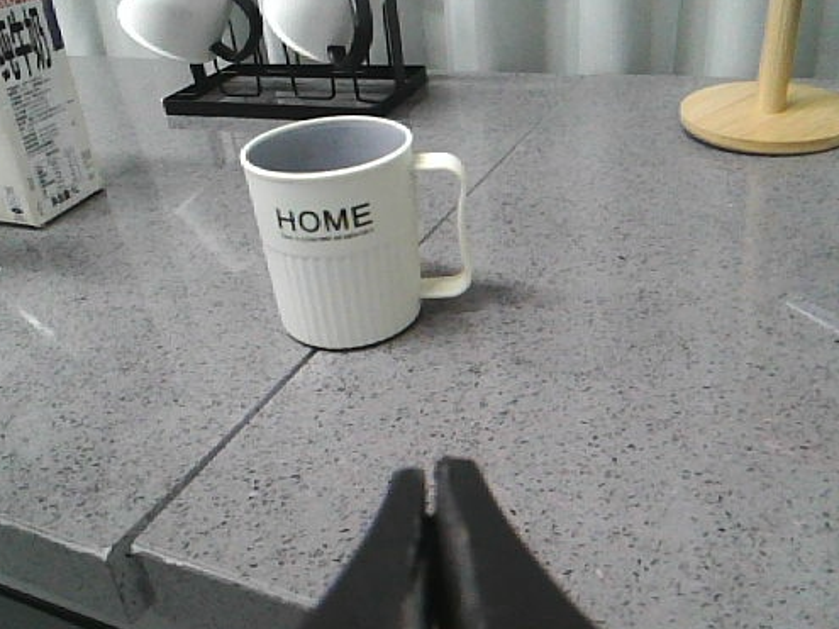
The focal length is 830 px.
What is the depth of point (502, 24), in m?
0.806
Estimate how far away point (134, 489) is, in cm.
34.7
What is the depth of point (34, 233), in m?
0.583
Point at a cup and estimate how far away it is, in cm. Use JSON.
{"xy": [329, 180], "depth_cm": 36.8}
